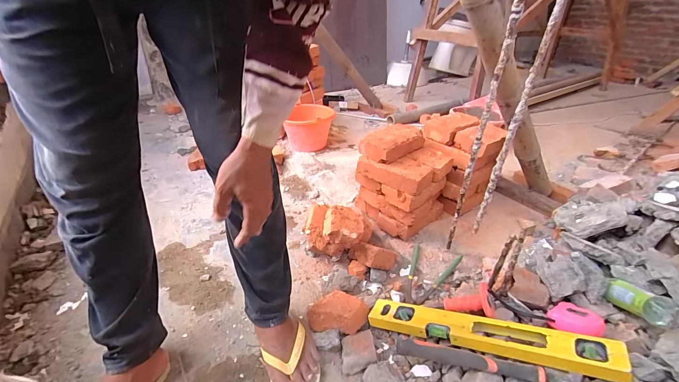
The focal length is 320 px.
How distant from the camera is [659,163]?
1627mm

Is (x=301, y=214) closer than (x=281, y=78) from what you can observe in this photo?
No

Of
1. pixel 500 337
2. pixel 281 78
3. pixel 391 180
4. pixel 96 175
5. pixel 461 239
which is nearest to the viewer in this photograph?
pixel 281 78

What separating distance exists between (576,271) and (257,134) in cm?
76.7

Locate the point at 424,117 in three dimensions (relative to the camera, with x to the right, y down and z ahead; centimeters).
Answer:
(53.4, -46.7, 200.8)

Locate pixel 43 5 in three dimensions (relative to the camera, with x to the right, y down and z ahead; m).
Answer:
(-0.385, -0.241, 0.417)

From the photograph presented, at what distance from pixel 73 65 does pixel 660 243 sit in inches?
48.63

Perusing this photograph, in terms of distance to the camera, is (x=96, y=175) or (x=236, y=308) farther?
(x=236, y=308)

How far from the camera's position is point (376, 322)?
706 millimetres

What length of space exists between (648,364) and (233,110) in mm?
831

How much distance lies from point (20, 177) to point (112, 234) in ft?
3.594

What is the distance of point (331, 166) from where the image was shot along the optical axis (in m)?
1.414

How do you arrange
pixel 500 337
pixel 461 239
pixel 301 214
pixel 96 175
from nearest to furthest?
pixel 96 175
pixel 500 337
pixel 461 239
pixel 301 214

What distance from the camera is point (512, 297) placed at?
0.714m

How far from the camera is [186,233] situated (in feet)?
3.597

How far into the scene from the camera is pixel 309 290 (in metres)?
0.870

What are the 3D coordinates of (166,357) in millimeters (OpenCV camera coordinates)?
(-364, 350, 676)

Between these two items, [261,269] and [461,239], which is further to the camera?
[461,239]

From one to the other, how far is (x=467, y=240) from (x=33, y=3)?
1.073 m

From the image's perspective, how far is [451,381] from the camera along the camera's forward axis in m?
0.601

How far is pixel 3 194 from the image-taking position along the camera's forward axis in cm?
102.9

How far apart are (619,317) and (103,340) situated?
101.6cm

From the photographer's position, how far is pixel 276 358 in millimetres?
641
